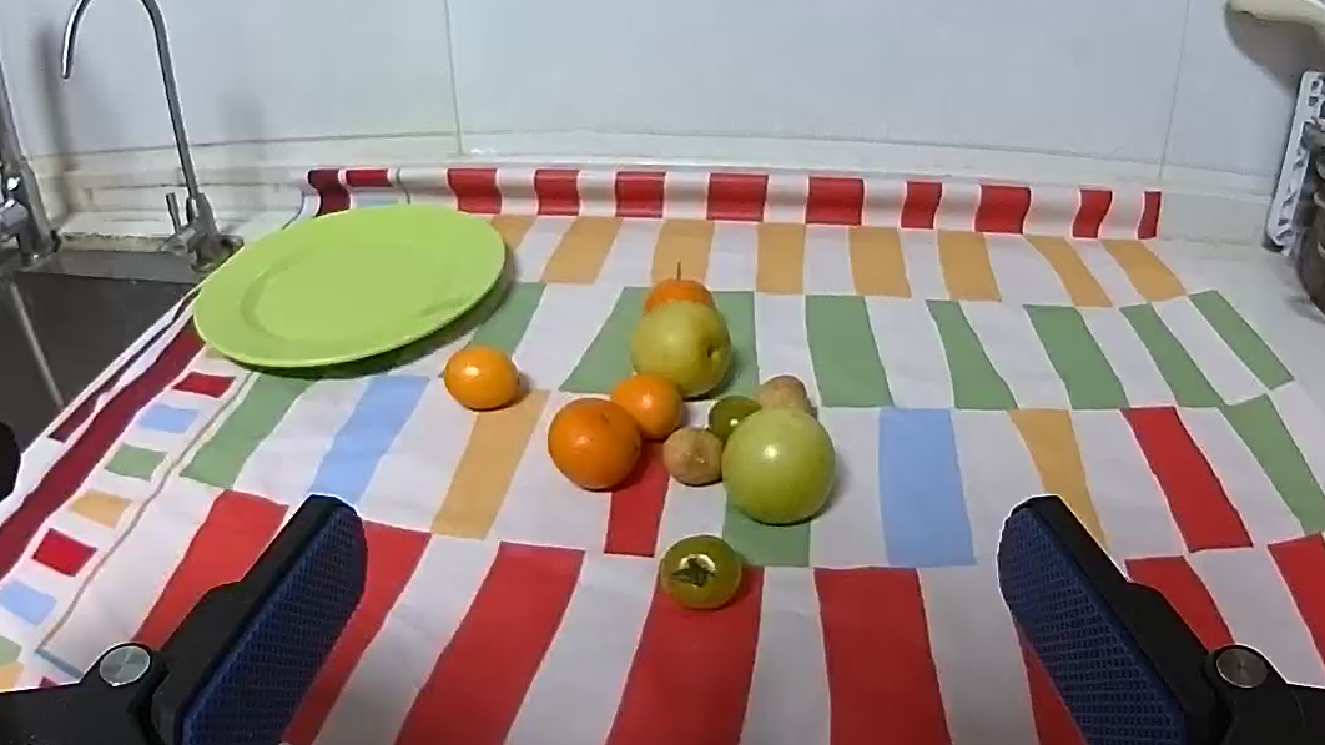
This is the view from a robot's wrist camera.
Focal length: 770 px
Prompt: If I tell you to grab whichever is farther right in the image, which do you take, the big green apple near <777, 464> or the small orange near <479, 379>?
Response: the big green apple

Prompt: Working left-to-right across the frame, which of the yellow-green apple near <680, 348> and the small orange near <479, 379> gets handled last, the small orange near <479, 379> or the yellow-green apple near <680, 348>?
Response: the yellow-green apple

